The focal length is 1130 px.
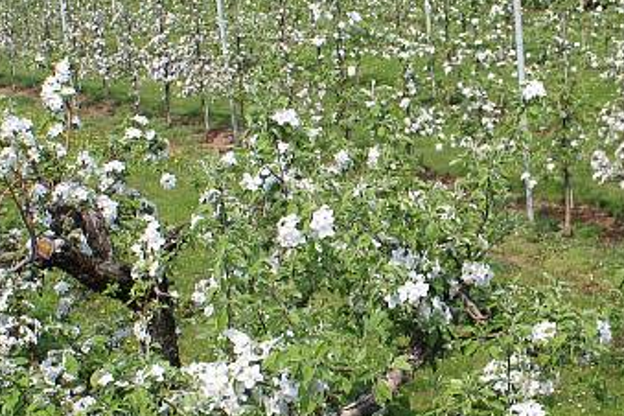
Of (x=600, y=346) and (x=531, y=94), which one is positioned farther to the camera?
(x=531, y=94)

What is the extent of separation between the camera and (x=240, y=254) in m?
4.27

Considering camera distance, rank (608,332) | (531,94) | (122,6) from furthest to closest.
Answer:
(122,6) → (531,94) → (608,332)

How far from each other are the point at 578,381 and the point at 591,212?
8884 millimetres

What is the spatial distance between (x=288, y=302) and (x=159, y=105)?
17.3 meters

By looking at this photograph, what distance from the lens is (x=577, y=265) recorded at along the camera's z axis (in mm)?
11481

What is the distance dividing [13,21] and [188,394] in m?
21.8

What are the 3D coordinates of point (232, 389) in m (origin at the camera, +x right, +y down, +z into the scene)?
(-0.26, 0.59, 3.72)

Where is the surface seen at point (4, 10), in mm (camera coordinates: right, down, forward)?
(-6573, -4245, 25099)

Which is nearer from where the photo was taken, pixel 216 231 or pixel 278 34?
pixel 216 231

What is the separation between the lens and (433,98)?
15.3 m

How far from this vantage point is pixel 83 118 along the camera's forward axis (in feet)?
68.6

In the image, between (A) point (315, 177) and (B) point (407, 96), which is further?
(B) point (407, 96)

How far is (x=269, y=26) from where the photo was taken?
17.5 meters

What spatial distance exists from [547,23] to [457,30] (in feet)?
7.89

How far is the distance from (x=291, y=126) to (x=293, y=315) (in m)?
1.21

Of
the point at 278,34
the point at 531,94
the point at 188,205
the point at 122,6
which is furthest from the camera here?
the point at 122,6

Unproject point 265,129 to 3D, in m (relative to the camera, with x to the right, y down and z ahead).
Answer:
(-0.20, -0.34, 5.01)

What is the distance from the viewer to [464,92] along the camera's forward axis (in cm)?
1306

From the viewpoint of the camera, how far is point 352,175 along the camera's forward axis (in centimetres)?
596

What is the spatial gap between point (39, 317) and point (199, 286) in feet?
3.50

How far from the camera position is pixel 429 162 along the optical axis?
591 inches

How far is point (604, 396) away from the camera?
4530mm
